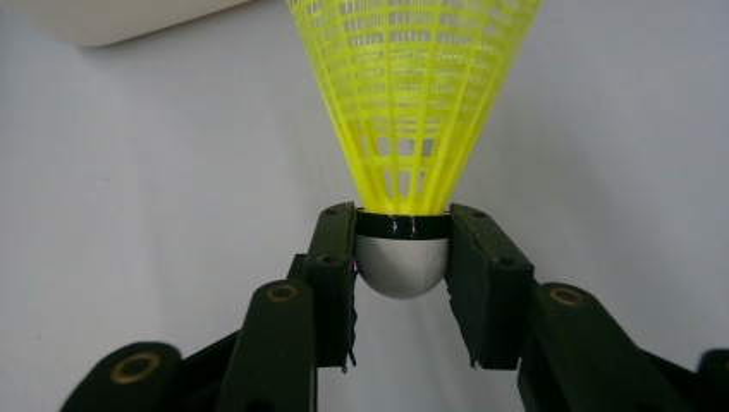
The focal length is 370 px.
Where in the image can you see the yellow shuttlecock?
(413, 103)

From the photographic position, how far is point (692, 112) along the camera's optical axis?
16.0cm

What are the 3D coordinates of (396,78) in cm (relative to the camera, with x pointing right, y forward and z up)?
(0.7, 7.5, 2.6)

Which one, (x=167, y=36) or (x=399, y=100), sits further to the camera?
(x=167, y=36)

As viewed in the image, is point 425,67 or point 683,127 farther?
point 683,127

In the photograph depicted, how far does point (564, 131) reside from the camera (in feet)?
0.532

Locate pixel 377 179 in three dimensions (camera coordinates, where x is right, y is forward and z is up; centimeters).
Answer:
(0.3, 8.7, 0.6)

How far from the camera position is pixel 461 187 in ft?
0.524

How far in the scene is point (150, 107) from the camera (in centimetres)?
18.1

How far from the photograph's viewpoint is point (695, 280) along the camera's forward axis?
0.144 meters

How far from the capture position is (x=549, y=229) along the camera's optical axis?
0.501 ft

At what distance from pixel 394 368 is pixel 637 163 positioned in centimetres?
13.2

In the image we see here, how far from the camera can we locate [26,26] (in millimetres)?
198

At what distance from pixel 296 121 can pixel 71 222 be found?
0.372 feet

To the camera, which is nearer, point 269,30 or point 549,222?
point 549,222

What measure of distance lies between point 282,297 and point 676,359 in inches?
6.06

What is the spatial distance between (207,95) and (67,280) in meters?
0.104

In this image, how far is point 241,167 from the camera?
17.0cm
